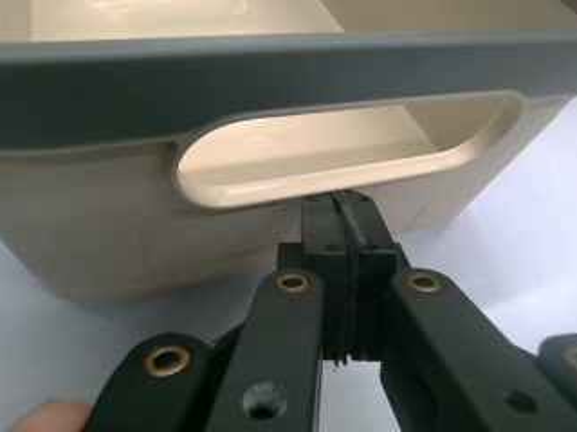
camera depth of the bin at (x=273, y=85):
6.7 cm.
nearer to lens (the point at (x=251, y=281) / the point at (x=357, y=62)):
The point at (x=357, y=62).
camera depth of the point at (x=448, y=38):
7.3 cm.
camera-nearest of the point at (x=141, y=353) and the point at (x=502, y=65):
The point at (x=141, y=353).
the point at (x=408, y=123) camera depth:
20.0 cm.
